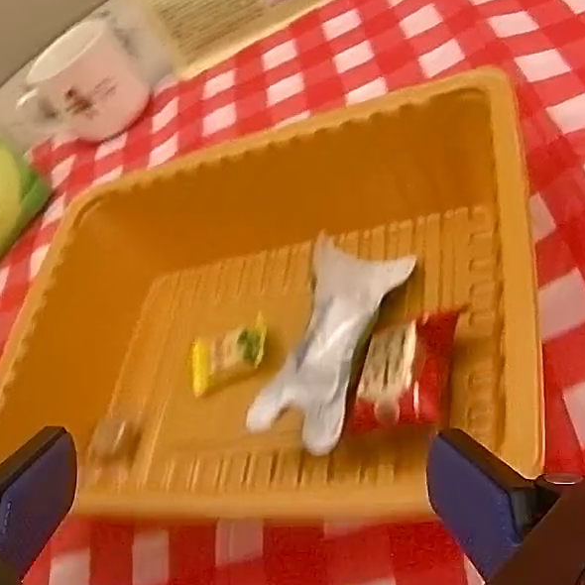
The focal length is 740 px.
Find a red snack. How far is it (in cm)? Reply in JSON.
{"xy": [405, 376], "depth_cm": 29.4}
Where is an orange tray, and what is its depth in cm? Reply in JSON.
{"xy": [179, 251], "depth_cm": 45.1}
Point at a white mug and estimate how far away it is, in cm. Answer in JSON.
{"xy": [85, 80], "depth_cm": 59.4}
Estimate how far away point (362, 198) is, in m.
0.391
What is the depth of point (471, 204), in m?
0.371
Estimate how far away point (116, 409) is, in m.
0.411
